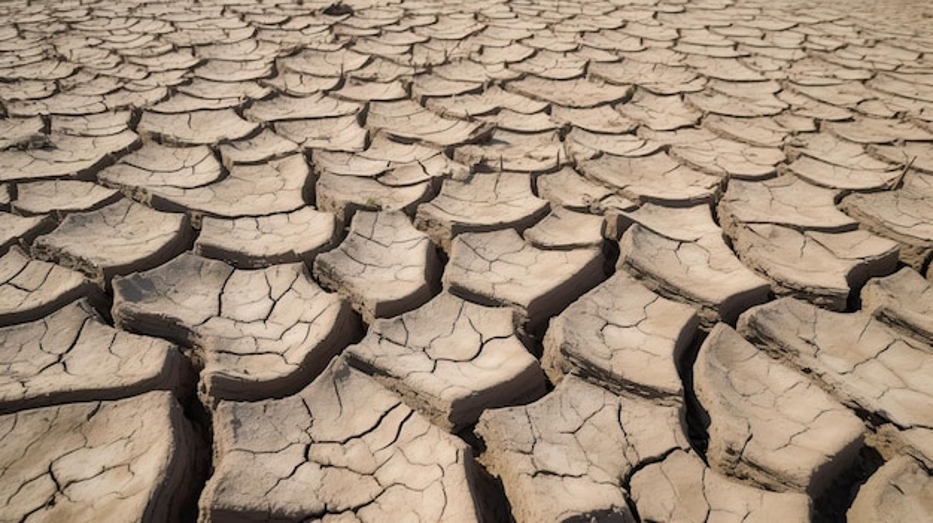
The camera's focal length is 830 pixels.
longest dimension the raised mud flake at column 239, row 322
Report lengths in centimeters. 28.0 centimeters
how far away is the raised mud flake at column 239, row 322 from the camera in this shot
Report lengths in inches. 38.9 inches
